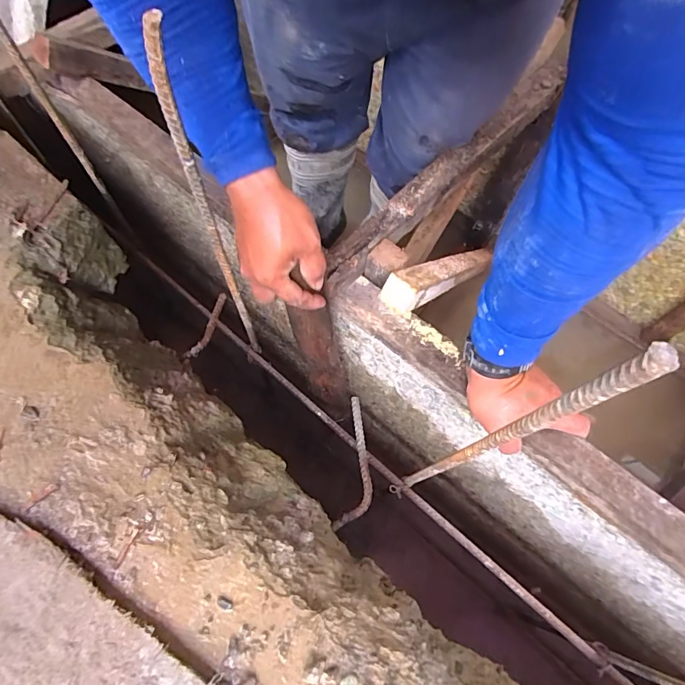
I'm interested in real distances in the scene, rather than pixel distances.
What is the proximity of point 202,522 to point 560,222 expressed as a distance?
1.274 feet

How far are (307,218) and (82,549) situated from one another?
0.353 m

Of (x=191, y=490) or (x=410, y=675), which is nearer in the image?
(x=410, y=675)

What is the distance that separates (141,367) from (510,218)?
414 millimetres

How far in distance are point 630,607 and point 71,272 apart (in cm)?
87.7

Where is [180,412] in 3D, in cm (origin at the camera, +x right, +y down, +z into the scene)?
(-17.1, 7.5, 46.0)

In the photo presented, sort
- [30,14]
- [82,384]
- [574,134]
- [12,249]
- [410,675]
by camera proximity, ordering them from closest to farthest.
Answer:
[574,134], [410,675], [82,384], [12,249], [30,14]

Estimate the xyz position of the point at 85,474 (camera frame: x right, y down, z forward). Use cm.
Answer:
(-23.4, 12.0, 39.4)

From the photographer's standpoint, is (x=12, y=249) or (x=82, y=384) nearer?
(x=82, y=384)

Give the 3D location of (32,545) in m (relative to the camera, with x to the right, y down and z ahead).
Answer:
(-0.251, 0.164, 0.351)

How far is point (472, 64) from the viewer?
0.513 m

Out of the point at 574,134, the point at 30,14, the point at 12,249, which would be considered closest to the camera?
the point at 574,134

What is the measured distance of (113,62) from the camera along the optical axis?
0.770m

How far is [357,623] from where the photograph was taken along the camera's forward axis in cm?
36.9

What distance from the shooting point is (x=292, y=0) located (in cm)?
55.2

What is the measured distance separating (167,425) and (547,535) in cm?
54.9

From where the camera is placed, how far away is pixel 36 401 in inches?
16.71

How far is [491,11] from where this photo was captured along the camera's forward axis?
0.468 meters

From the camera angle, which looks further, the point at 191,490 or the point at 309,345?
the point at 309,345

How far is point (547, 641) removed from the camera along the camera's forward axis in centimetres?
69.8

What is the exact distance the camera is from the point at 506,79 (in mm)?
538

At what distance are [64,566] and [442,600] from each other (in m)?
0.704

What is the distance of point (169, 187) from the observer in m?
0.718
